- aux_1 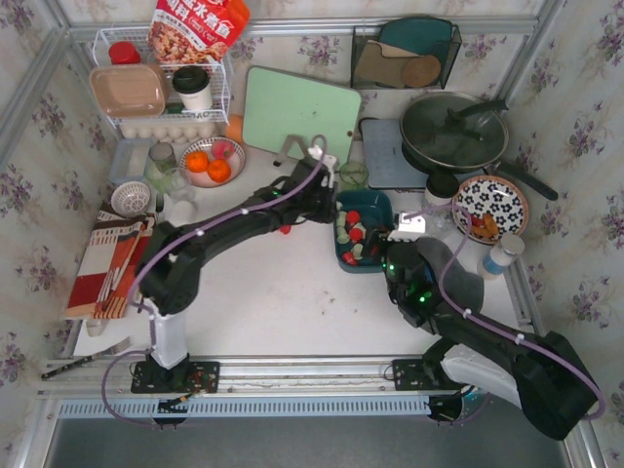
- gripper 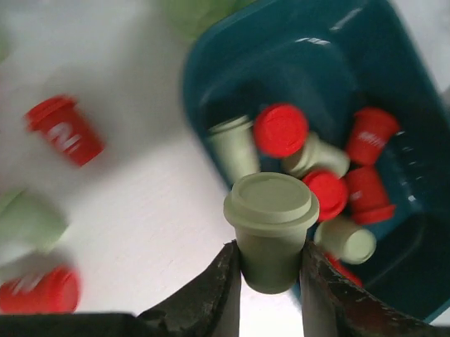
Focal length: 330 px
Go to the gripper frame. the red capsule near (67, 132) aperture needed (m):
0.029
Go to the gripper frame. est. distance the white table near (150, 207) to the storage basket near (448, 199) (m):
0.240
